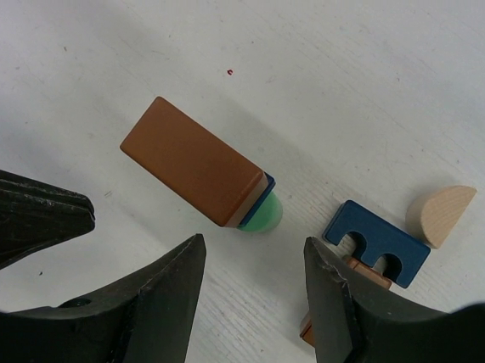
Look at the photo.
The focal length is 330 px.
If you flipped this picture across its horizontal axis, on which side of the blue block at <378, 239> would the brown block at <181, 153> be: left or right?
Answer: Left
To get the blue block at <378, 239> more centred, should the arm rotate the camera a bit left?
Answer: No
